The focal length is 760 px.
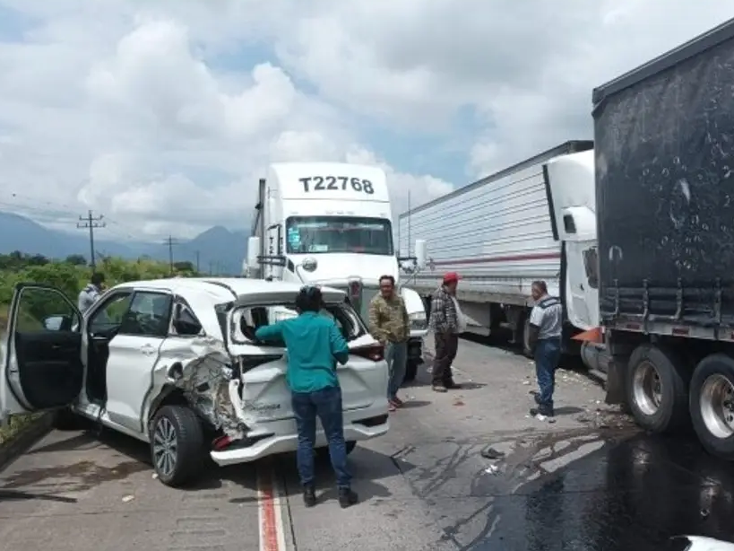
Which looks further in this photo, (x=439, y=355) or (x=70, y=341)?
(x=439, y=355)

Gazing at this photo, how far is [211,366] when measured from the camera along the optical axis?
6.11 meters

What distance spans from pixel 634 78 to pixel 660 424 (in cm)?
365

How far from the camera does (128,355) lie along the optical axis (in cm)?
701

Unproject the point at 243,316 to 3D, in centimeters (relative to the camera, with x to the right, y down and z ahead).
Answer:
(-104, 34, 635)

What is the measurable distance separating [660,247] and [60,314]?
20.2 ft

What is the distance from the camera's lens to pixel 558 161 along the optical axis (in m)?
10.9

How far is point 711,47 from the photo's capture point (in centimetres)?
677

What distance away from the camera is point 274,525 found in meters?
5.43

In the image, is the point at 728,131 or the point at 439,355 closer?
the point at 728,131

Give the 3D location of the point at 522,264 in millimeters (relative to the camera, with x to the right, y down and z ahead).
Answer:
(2937, -212, 14417)

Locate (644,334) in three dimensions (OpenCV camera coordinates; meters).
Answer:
(3.07, 0.65, 8.43)

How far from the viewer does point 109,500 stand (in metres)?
6.04

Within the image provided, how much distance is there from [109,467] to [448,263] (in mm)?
14429

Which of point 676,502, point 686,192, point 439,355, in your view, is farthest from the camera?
point 439,355

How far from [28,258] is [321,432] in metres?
53.3

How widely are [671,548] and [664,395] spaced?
336cm

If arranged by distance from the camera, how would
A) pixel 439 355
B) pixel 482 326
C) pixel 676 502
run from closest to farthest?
pixel 676 502 → pixel 439 355 → pixel 482 326

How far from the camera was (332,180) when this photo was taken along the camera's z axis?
1328cm

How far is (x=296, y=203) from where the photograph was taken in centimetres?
1298

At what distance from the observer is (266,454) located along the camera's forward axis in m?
5.95

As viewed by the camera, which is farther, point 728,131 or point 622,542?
point 728,131

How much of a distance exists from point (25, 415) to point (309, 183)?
671cm
